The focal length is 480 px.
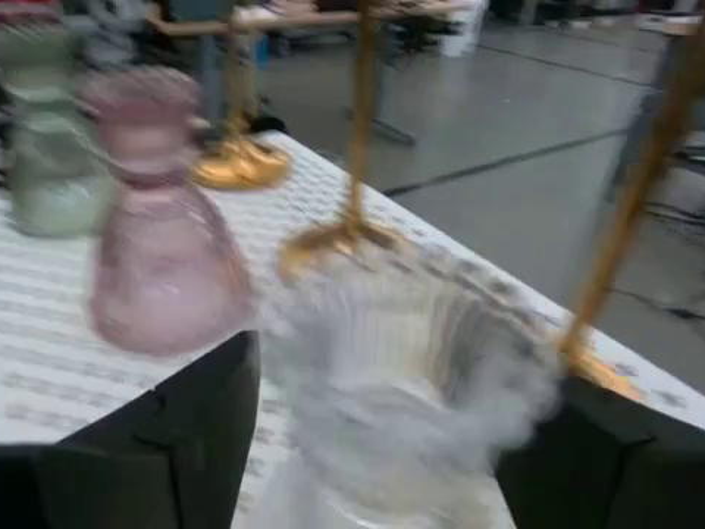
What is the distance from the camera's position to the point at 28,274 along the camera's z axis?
0.21 m

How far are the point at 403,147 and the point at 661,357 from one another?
1.82 m

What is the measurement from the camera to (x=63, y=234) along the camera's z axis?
0.763 ft

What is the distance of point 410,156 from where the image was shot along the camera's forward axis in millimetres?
2831

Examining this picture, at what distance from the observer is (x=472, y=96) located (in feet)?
12.59

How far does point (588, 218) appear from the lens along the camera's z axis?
2348 mm

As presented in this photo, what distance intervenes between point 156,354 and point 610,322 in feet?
6.09

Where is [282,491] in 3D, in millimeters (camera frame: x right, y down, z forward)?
(-21, 68, 140)

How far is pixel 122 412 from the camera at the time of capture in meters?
0.07

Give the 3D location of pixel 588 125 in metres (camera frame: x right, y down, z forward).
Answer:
(1.614, -0.957, 3.398)

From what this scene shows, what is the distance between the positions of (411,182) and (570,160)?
1035 mm

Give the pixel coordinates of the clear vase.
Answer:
(406,390)

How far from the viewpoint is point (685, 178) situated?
8.931 feet

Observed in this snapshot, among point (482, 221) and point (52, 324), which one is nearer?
point (52, 324)

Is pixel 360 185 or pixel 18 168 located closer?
pixel 360 185

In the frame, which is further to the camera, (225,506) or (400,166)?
(400,166)

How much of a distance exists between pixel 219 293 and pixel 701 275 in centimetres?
233.4

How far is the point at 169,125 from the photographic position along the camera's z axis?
6.04 inches
